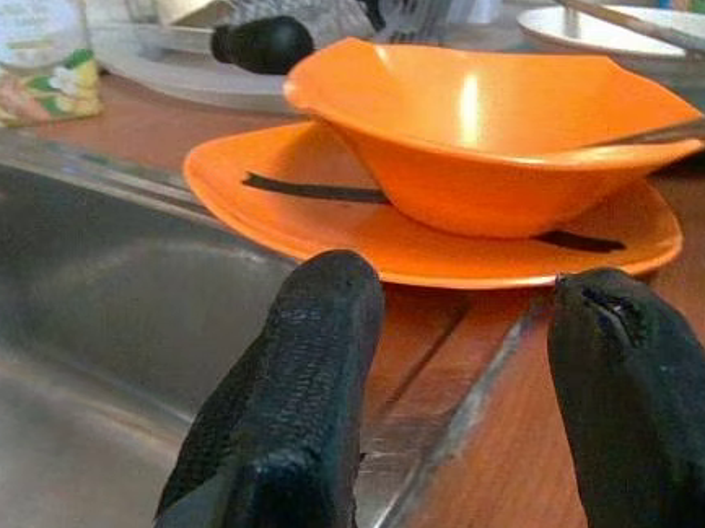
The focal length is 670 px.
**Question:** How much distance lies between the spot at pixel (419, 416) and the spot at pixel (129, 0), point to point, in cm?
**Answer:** 52.0 cm

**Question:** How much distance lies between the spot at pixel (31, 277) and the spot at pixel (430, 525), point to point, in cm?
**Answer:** 32.7 cm

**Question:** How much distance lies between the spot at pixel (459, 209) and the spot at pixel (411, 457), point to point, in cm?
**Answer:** 10.4 cm

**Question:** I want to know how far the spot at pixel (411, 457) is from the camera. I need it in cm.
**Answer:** 19.0 cm

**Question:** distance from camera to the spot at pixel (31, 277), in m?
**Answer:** 0.415 m

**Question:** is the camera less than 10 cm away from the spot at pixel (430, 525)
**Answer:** no

